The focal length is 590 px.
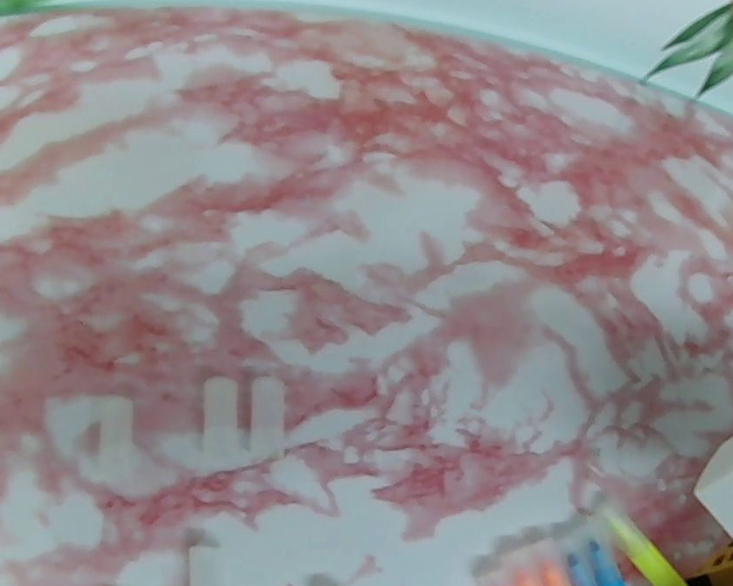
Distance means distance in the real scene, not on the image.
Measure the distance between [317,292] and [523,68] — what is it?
28.5 centimetres

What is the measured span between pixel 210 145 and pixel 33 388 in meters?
0.175

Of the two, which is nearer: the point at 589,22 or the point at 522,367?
the point at 522,367

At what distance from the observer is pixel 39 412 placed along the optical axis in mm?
249

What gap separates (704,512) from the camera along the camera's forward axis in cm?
31.0

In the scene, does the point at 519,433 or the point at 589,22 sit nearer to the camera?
the point at 519,433

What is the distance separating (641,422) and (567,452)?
6.1 cm

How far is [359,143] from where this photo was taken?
0.373 meters

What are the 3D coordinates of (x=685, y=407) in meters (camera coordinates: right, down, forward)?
(0.208, 0.071, 0.343)

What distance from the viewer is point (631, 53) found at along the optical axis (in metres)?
0.518

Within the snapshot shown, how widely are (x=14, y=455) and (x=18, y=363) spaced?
0.152 feet

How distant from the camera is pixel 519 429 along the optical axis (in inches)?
12.06

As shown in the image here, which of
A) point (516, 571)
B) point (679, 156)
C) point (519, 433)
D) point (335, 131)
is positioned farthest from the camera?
point (679, 156)

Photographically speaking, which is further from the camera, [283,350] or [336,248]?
[336,248]

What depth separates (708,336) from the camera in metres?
0.378

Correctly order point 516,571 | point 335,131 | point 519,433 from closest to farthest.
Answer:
point 516,571 < point 519,433 < point 335,131

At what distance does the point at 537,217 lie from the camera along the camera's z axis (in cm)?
38.2

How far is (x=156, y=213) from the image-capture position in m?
0.314

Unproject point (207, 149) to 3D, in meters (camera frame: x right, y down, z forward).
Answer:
(-0.097, -0.088, 0.342)

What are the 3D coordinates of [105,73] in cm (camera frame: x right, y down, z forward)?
(-18.1, -15.4, 35.4)

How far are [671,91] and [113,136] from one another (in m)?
0.548

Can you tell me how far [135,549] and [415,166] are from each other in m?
0.276

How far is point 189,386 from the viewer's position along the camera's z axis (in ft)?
0.901
